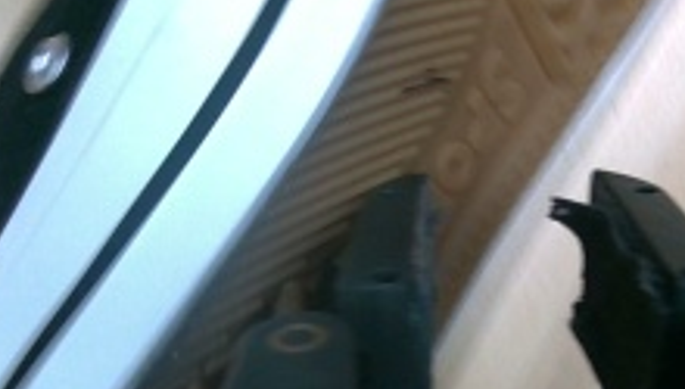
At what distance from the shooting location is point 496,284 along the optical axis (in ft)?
0.507

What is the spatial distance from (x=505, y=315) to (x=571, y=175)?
37 mm

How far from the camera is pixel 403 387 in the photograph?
0.264 ft

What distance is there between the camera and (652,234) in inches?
3.21

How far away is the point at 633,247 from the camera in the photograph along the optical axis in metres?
0.083

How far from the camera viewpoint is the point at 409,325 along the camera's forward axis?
0.079 m

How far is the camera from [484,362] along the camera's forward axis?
0.157 meters

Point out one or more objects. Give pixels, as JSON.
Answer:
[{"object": "ribbed sole", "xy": [474, 48]}]

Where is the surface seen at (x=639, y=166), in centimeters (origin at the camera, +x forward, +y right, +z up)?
(15.4, 7.1, 0.7)

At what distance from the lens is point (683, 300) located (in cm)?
7.0

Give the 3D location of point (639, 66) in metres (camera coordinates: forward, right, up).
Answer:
(0.152, 0.070, 0.030)

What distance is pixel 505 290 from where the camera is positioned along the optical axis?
155 mm
